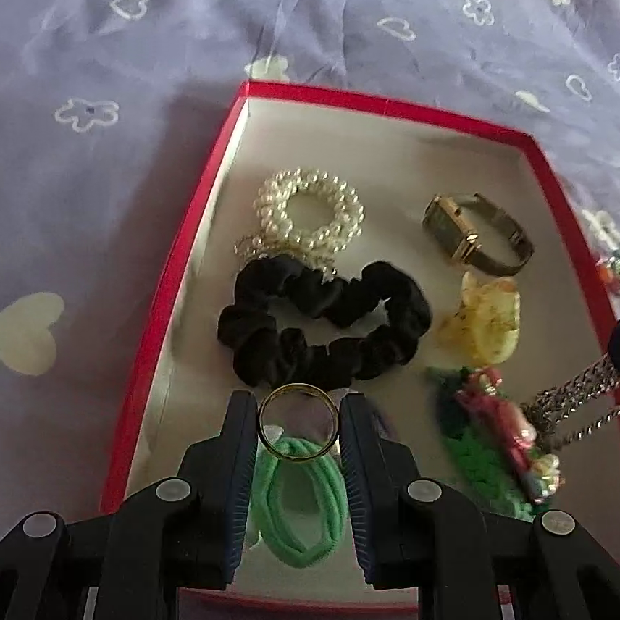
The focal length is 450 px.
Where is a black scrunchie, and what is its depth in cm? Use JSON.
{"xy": [266, 358], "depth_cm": 16.5}
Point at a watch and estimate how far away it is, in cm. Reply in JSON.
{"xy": [444, 220], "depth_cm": 22.5}
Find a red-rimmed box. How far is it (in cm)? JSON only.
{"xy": [399, 151], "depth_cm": 27.8}
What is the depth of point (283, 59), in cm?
32.2
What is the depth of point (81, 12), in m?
0.295
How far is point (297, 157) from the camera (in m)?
0.261
